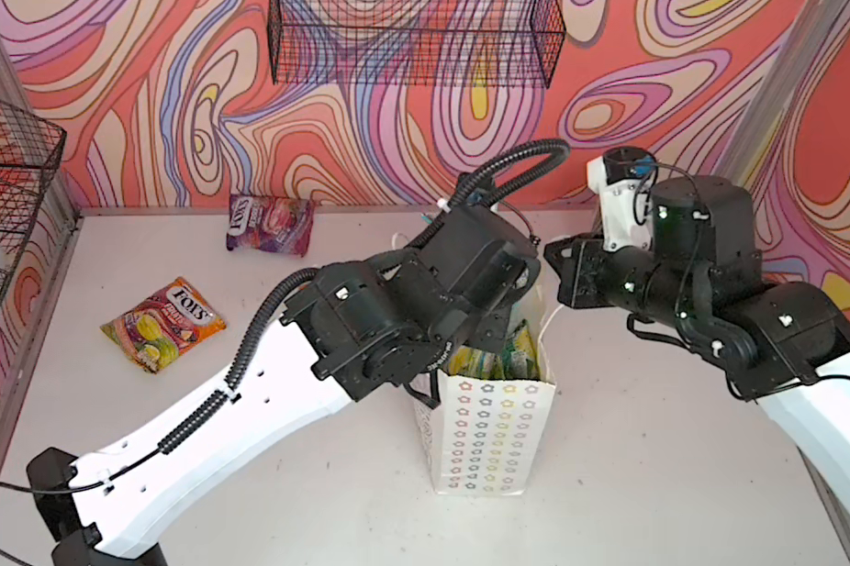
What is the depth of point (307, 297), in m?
0.449
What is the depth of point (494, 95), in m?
1.118
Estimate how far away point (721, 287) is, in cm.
50.5
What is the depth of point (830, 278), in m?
0.967
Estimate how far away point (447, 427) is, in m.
0.770
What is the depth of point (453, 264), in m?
0.457
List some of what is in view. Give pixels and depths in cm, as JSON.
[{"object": "purple Fox's candy bag", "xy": [289, 229], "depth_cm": 117.5}]
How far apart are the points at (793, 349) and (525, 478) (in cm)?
46.4
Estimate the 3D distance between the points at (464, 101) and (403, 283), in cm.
72.4
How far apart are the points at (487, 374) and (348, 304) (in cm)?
45.1
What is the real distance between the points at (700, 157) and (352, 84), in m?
0.643
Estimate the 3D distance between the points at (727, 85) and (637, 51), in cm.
17.5
